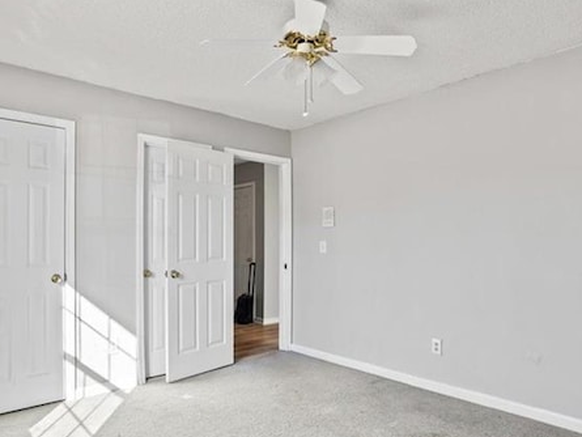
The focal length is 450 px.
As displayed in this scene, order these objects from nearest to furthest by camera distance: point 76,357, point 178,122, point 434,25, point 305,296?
1. point 434,25
2. point 76,357
3. point 178,122
4. point 305,296

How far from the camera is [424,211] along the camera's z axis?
12.5 ft

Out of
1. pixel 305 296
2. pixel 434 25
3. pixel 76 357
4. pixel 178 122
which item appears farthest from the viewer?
pixel 305 296

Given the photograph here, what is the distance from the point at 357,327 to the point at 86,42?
3.19 metres

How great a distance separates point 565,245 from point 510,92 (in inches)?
43.6

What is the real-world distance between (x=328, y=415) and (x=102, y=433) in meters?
1.46

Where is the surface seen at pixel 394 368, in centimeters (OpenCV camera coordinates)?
(88, 129, 393)

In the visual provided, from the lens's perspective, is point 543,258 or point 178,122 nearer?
point 543,258

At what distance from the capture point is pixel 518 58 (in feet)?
10.5

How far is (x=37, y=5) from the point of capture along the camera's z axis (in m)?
2.30

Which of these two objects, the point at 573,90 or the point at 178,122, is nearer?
the point at 573,90

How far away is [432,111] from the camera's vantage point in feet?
12.4

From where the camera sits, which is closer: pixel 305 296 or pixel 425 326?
pixel 425 326

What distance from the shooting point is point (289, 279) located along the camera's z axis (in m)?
4.87

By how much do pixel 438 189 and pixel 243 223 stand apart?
3614 mm

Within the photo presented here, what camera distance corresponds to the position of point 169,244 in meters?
3.73

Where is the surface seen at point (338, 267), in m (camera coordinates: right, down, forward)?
(0.45, 0.48, 4.45)

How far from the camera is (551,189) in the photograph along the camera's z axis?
10.2ft

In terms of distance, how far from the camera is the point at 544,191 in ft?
10.3

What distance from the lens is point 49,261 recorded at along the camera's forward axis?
3102 mm

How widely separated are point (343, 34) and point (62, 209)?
2272 mm

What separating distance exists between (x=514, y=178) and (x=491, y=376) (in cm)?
141

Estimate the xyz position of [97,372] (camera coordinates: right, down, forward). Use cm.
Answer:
(-150, 119, 334)
